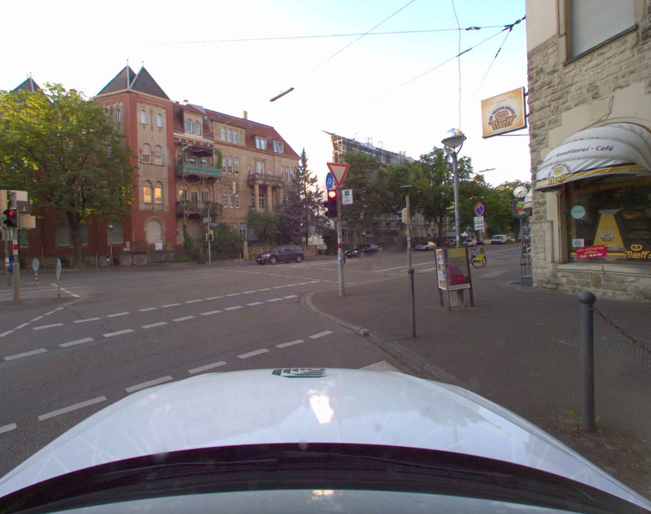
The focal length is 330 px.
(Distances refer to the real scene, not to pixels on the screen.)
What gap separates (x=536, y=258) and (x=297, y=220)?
3039 centimetres

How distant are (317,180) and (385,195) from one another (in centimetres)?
867

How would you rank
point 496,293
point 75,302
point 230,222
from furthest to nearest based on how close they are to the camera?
point 230,222 > point 75,302 > point 496,293

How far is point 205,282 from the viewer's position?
45.3 feet

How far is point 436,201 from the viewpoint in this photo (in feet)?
169

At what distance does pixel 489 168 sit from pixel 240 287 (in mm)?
34395

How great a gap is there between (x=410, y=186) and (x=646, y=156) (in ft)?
126

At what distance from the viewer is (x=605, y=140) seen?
21.4 ft

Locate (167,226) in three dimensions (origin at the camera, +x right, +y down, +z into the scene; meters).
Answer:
(-16.46, -3.16, 32.33)

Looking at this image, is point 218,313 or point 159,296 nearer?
point 218,313

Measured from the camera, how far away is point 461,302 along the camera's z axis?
23.7ft

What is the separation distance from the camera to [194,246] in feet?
107

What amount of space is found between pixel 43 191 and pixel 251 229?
2136 cm

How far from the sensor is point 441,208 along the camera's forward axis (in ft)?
178

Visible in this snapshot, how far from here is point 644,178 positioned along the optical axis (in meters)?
6.82

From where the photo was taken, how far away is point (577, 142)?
6840 millimetres

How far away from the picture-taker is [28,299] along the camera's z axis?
10018 mm

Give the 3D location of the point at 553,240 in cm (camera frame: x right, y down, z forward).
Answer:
(533, -40, 832)

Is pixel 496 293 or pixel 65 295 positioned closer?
pixel 496 293

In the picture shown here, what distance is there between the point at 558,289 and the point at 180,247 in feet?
108

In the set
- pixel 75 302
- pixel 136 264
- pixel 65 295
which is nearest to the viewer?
pixel 75 302

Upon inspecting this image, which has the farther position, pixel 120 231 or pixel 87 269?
pixel 120 231

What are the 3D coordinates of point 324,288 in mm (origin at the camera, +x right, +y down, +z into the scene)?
(-127, 1089, 11801)
